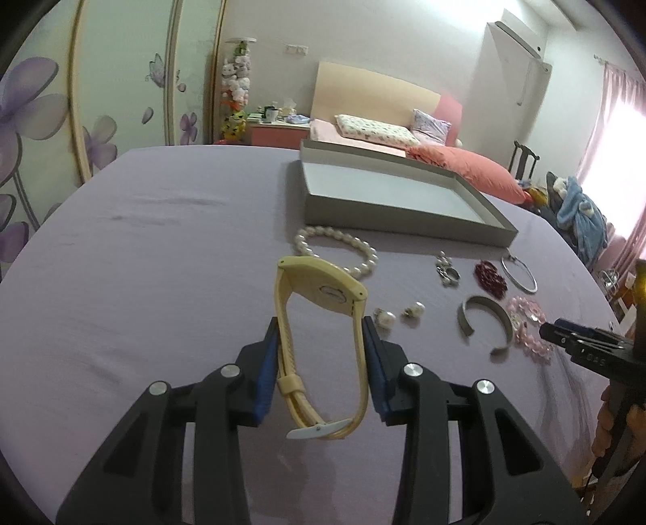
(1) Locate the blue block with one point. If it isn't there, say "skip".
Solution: skip
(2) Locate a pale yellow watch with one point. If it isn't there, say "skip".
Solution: [323, 291]
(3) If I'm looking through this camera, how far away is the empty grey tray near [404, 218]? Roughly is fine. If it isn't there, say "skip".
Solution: roughly 10 in
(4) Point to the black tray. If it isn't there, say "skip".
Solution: skip
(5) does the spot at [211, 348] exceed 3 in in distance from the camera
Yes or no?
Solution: yes
